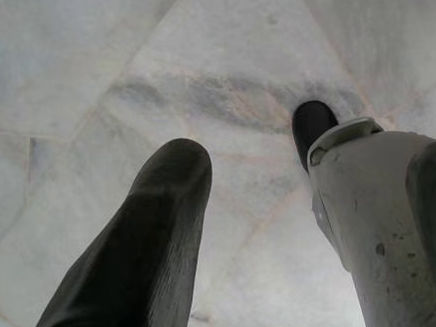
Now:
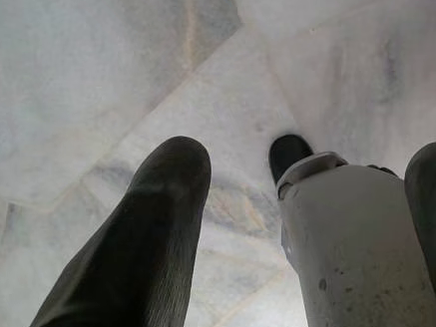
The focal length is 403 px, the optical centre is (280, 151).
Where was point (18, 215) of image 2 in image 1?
[41, 149]
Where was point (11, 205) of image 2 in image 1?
[32, 140]
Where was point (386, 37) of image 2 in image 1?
out of view
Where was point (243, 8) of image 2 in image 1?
out of view
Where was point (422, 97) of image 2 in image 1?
out of view
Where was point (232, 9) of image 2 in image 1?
out of view
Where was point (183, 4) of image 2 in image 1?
out of view
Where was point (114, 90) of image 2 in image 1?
[120, 4]
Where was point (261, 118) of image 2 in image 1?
[273, 9]
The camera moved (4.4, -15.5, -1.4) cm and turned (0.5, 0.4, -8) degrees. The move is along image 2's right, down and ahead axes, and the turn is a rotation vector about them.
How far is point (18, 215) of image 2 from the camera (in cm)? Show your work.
Match in image 1: (41, 149)
Lens distortion: small
Corrected for the turn = (41, 149) rotated by (-0.5, -0.4, 8) degrees = (40, 119)
Shift in y = 119 - 215 = -96 px
Pixels from centre = 119 - 151 = -32 px
Depth = (focal length · move down - pixels from centre · move ahead) / shift = (403 · (-15.5) - (-32) · (-1.4)) / (-96) = (-6246.5 - 44.8) / (-96) = -6291.3 / (-96) = 65.5 cm
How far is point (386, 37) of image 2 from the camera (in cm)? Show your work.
Match in image 1: out of view, so can't triangulate
Depth ≈ 59.9 cm
